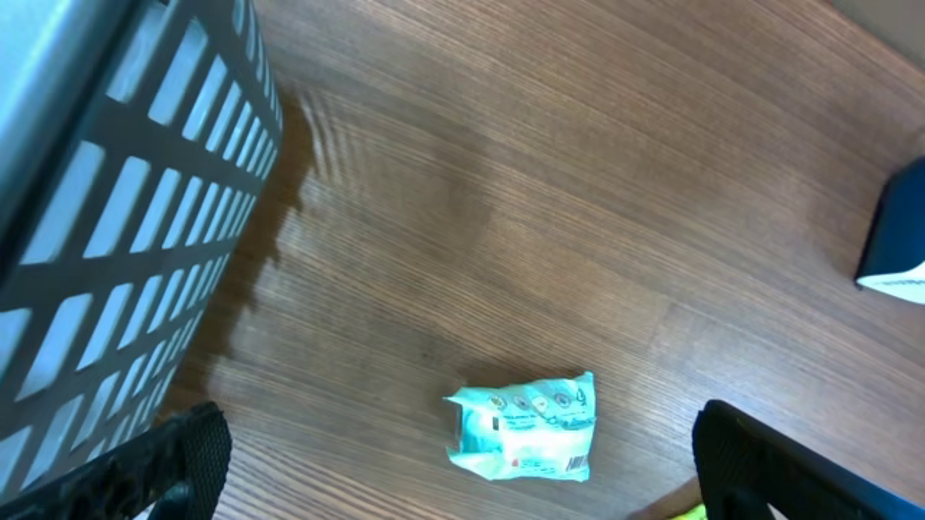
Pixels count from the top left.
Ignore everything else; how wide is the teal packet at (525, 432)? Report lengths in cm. Looks like 6.0 cm.
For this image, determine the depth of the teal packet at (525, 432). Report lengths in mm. Somewhere near 312 mm.
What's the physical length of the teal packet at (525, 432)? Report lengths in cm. I'd guess 9.6 cm.
